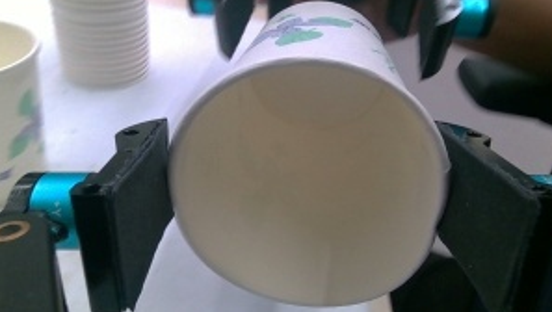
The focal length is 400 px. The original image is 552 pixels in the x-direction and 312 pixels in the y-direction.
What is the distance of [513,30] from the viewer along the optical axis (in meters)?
0.303

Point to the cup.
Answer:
(303, 190)

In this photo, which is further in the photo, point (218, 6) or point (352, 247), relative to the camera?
point (218, 6)

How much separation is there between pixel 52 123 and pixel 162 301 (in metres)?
0.164

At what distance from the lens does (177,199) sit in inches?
3.56

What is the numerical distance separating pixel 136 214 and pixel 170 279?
0.128 meters

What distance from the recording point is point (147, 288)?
0.611ft

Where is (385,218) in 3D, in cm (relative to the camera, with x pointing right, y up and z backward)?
(2.4, -1.4, -9.0)

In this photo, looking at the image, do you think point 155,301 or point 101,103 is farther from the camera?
point 101,103

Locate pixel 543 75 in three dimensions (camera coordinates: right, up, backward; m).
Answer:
(0.221, 0.067, -0.338)

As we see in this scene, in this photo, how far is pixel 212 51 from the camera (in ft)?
1.335

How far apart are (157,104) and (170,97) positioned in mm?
15

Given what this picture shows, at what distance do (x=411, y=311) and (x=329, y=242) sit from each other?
0.268 m

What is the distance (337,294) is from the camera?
91 mm

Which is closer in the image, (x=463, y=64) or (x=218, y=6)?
(x=218, y=6)

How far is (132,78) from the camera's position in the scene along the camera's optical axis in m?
0.325

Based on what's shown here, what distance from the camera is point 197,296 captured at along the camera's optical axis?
0.617ft

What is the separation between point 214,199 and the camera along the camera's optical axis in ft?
0.297
